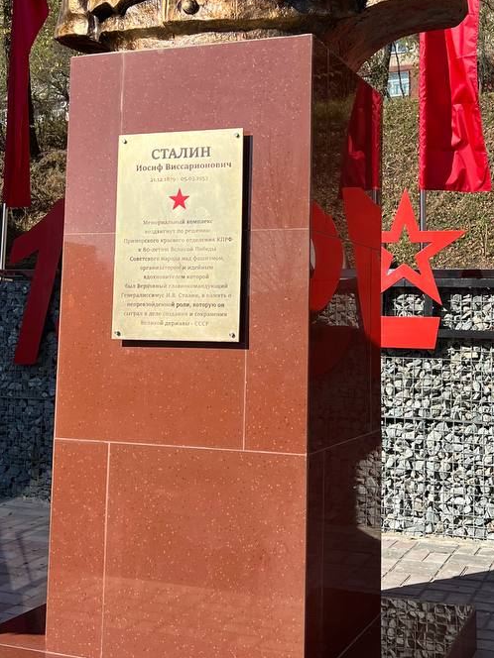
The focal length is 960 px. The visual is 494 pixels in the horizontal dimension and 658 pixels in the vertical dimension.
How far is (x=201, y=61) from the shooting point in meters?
3.23

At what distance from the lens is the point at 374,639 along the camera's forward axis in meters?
3.62

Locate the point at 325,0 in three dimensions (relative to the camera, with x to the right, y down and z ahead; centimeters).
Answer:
(28, -116, 326)

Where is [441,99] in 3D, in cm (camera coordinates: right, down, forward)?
(159, -187, 761)

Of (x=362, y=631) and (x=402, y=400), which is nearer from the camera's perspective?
(x=362, y=631)

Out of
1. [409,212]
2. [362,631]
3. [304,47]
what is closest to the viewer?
[304,47]

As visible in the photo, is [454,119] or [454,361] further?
[454,119]

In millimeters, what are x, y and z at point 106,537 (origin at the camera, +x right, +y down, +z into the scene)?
(-469, 693, 3344)

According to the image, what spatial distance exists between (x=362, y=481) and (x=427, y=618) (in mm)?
735

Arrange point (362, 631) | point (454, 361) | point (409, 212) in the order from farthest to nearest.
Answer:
point (409, 212)
point (454, 361)
point (362, 631)

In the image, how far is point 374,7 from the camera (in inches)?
130

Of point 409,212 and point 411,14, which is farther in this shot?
point 409,212

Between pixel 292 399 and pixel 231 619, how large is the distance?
0.72m

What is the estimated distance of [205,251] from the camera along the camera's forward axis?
3193mm

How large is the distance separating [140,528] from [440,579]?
244cm

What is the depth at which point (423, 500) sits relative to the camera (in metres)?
6.20

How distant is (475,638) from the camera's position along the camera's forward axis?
4.08m

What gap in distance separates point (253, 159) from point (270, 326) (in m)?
0.56

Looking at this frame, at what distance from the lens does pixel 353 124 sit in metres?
3.55

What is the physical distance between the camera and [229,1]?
3281mm

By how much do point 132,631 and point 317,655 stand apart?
61 cm

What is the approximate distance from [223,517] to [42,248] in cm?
432

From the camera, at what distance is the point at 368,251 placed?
3.75 meters
